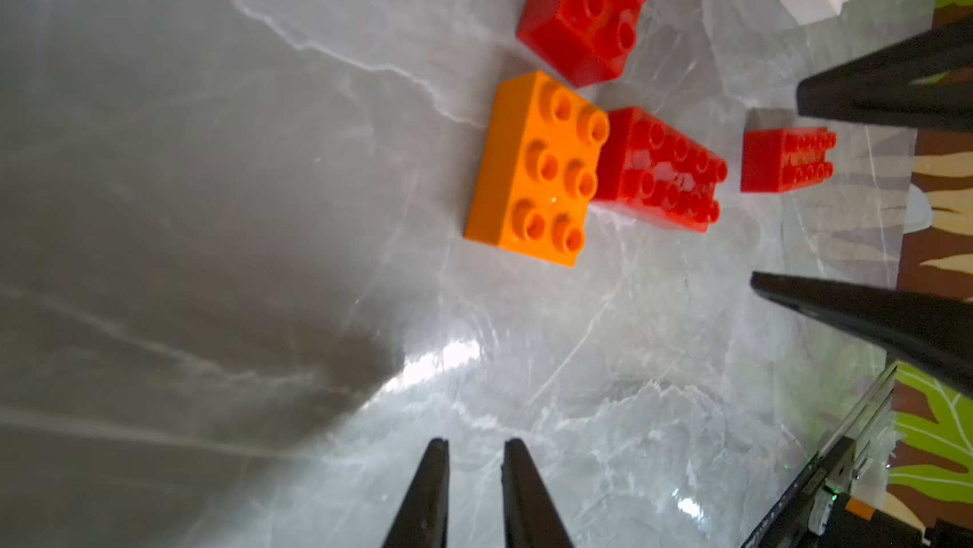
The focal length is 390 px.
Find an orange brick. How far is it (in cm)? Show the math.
Pixel: (547, 133)
Opposite edges: (484, 153), (596, 178)
Size in pixels = sqrt((596 - 484)**2 + (178 - 153)**2) = 115 px
Real size ~ 3.6 cm
Distance = focal length * real size / size in pixels = 390 * 3.6 / 115 = 12.2 cm
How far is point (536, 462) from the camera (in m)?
0.15
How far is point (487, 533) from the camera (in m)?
0.14
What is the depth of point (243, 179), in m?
0.09
